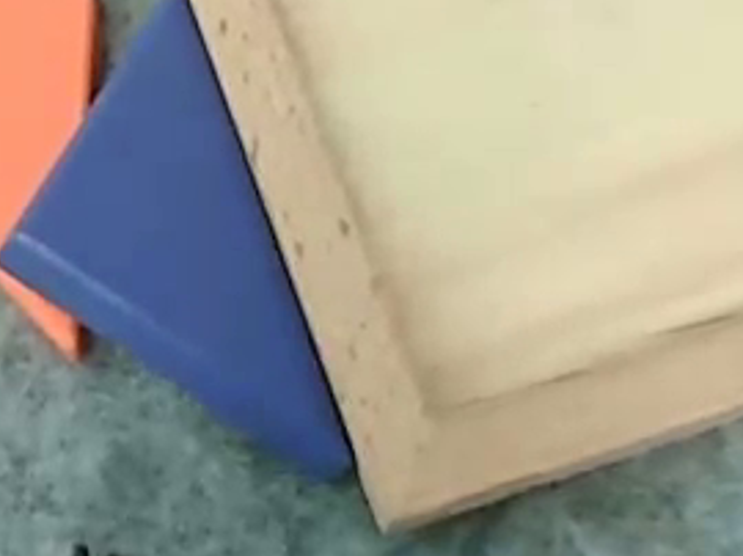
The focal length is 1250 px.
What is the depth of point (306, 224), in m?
0.14
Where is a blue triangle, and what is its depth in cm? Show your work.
Pixel: (144, 235)
Edge pixels: (60, 303), (267, 228)
Apparent size = sqrt((267 - 60)^2 + (303 - 228)^2) = 220 px
Physical size ≈ 2.4 cm
Depth = focal length * physical size / apparent size = 1250 * 2.4 / 220 = 13.6 cm
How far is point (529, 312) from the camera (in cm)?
13.8
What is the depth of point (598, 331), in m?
0.14
